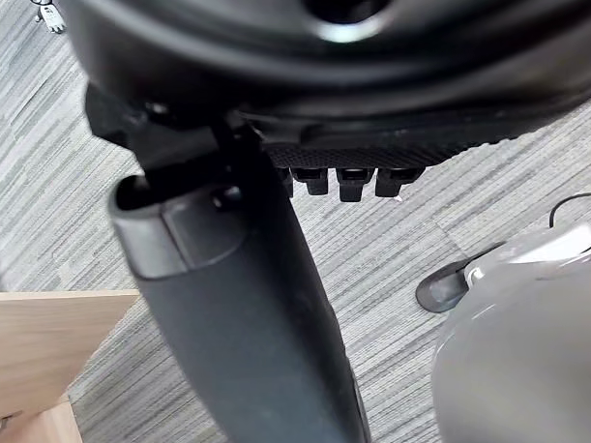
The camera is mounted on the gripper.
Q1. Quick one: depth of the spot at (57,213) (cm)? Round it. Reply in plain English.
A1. The camera sees the spot at (57,213) at a depth of 95 cm.

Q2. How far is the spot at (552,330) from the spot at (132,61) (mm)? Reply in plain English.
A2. As the crow flies, the spot at (552,330) to the spot at (132,61) is 259 mm.

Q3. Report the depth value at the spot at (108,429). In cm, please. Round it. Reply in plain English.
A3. The range from the camera to the spot at (108,429) is 80 cm.

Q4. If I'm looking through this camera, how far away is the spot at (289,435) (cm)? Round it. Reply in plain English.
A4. Along the camera's viewing axis, the spot at (289,435) is 6 cm out.

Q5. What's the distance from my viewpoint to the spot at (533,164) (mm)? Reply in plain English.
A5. From where the picture was taken, the spot at (533,164) is about 507 mm away.

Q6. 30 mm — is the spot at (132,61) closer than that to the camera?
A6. No.

